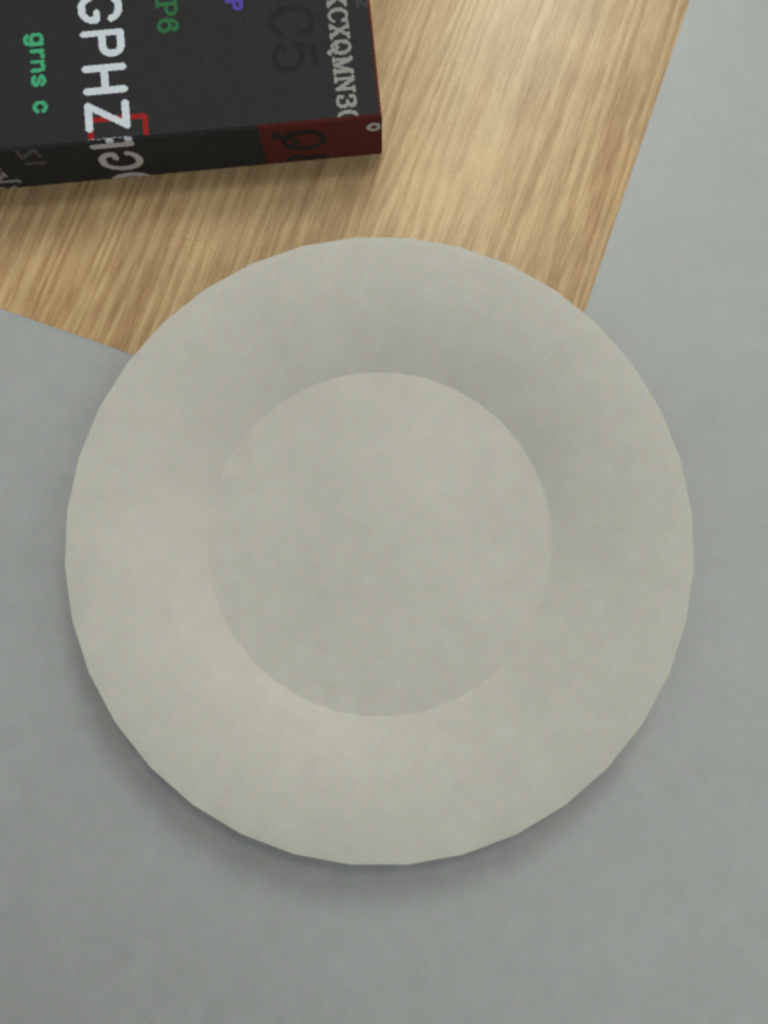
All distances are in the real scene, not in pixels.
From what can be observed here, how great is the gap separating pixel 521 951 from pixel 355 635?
11.8 centimetres

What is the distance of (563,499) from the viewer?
0.862 feet

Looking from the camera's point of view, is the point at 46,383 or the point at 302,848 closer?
the point at 302,848

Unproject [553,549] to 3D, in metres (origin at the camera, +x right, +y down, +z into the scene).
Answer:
(0.058, 0.013, 0.263)

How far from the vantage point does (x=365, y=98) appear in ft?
0.85

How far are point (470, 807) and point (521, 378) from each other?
143 millimetres

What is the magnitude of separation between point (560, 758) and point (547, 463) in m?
0.10

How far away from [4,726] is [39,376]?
12.2 cm

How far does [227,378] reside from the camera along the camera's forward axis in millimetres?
262

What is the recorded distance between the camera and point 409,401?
0.879 feet

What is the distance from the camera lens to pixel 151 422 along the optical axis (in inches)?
10.19

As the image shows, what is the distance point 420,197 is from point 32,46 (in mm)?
141

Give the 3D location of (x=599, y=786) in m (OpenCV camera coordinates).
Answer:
(0.073, 0.093, 0.260)

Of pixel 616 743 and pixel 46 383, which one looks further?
pixel 46 383

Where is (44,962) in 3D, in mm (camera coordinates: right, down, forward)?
(-113, 149, 254)

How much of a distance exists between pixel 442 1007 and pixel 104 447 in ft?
0.71

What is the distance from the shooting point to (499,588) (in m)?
0.26

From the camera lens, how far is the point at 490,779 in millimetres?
248

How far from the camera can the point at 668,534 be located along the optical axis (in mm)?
254

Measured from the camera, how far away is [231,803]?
0.804 ft
